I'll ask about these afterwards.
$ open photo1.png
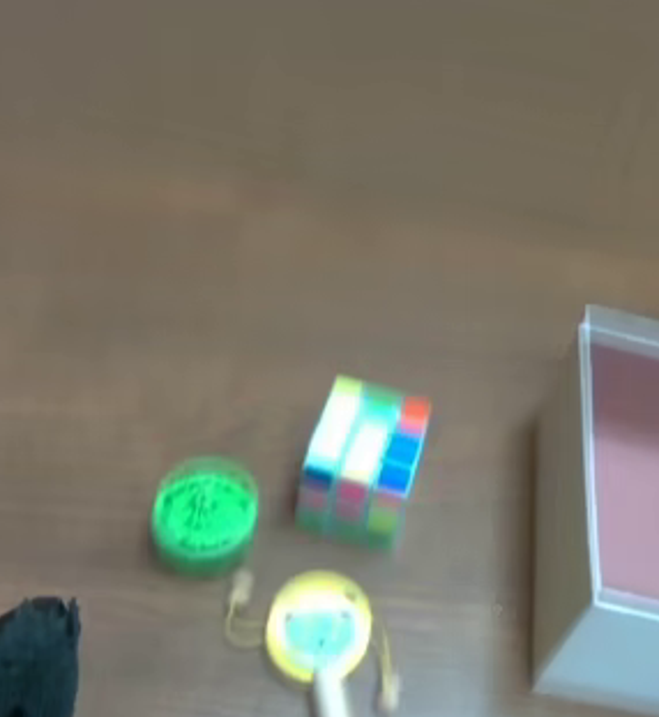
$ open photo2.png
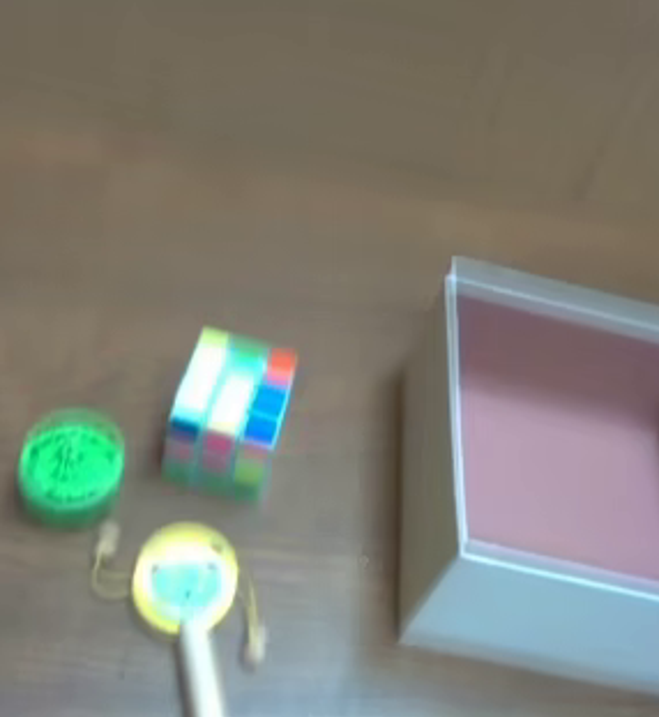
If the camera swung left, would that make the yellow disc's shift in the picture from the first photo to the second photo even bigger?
No

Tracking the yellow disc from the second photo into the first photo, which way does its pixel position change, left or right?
Right

